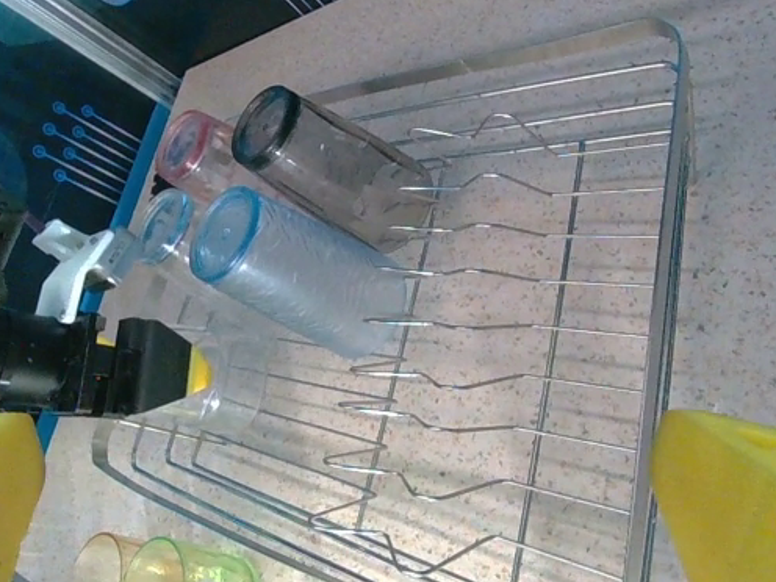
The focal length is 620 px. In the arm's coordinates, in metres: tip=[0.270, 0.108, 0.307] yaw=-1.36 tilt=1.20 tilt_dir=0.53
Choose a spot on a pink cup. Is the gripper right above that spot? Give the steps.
Pink cup: at (196, 147)
Spot straight below the gripper: (754, 580)
Gap right in the image ≈ -0.243 m
Gap up in the image ≈ 0.288 m
Image right, in the arm's axes = (cos(yaw), sin(yaw)) = (cos(-1.36), sin(-1.36)) = (0.209, -0.978)
Image up, in the arm's axes = (-sin(yaw), cos(yaw)) = (0.978, 0.209)
Move = gap right · image right + gap up · image up = -0.243 · (0.209, -0.978) + 0.288 · (0.978, 0.209) = (0.231, 0.298) m
Goal = tip + move = (0.270, 0.108) + (0.231, 0.298) = (0.501, 0.406) m
Length of the move = √(0.231² + 0.298²) = 0.377 m
Lined up (within 0.02 m)? 0.377 ≥ 0.02, so no
